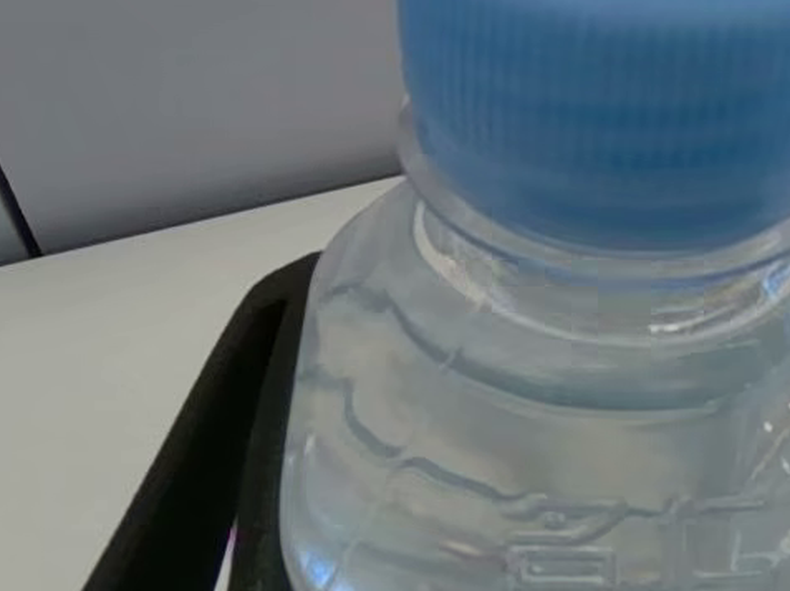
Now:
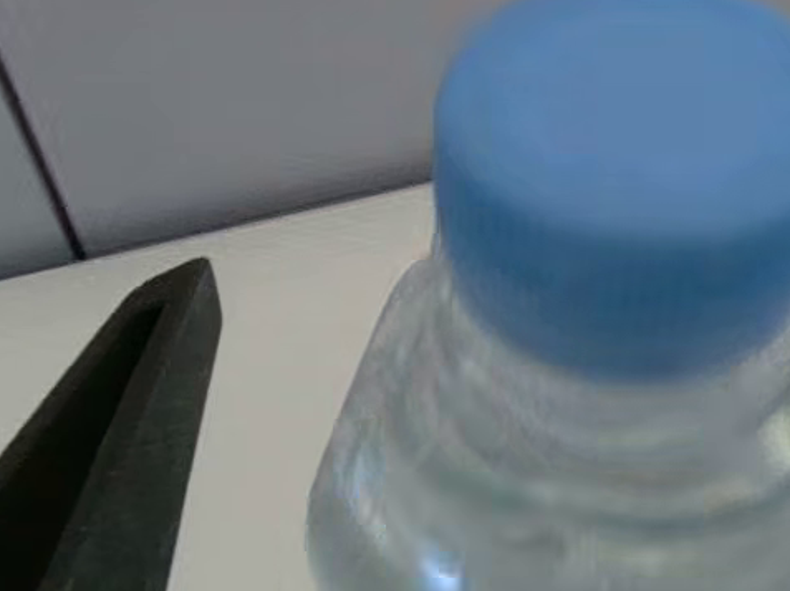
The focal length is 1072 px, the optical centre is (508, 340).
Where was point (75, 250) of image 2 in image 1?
[28, 246]
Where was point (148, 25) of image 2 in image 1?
[101, 8]
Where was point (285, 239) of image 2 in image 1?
[252, 234]
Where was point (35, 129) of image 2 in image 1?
out of view
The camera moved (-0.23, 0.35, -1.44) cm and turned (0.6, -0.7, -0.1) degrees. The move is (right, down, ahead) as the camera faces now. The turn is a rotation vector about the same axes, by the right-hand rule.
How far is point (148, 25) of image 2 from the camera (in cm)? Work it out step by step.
Match in image 1: (101, 8)
Lens distortion: small
With the camera's turn undone = (101, 8) rotated by (-0.6, 0.7, 0.1) degrees = (118, 21)
Shift in x = 118 − 148 = -30 px
Pixels from centre = 118 − 508 = -390 px
Depth = (focal length × move right − pixels from centre × move ahead) / shift = (1072 × (-0.23) − (-390) × (-1.44)) / (-30) = (-246.56 − 561.6) / (-30) = -808.16 / (-30) = 26.9 cm
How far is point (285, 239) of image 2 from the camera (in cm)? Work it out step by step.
Match in image 1: (252, 234)
Lens distortion: small
With the camera's turn undone = (252, 234) rotated by (-0.6, 0.7, 0.1) degrees = (266, 245)
Shift in x = 266 − 285 = -19 px
Pixels from centre = 266 − 508 = -242 px
Depth = (focal length × move right − pixels from centre × move ahead) / shift = (1072 × (-0.23) − (-242) × (-1.44)) / (-19) = (-246.56 − 348.48) / (-19) = -595.04 / (-19) = 31.3 cm
